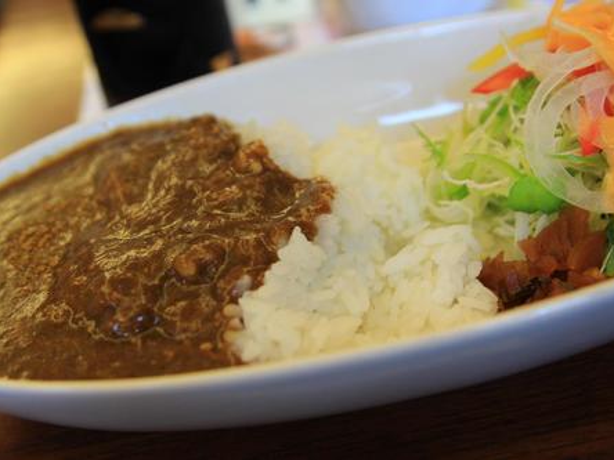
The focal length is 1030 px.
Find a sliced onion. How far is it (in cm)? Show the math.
Position in the image: (549, 122)
Opposite edges: (559, 196), (571, 53)
Size in the image = √((571 − 559)² + (196 − 53)²) = 144 px
Actual size ≈ 4.6 cm
Depth = focal length × actual size / size in the image = 1030 × 4.6 / 144 = 32.9 cm
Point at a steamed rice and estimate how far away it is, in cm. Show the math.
Position in the image: (361, 256)
Opposite edges: (259, 361), (422, 181)
Size in the image = √((422 − 259)² + (361 − 181)²) = 243 px
Actual size ≈ 7.7 cm
Depth = focal length × actual size / size in the image = 1030 × 7.7 / 243 = 32.6 cm
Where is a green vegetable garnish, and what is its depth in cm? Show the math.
Position in the image: (533, 196)
Opposite edges: (509, 191), (563, 205)
Size in the image = √((563 − 509)² + (205 − 191)²) = 56 px
Actual size ≈ 1.8 cm
Depth = focal length × actual size / size in the image = 1030 × 1.8 / 56 = 33.1 cm
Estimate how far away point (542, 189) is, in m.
0.332
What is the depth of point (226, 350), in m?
0.288
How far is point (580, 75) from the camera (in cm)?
33.0
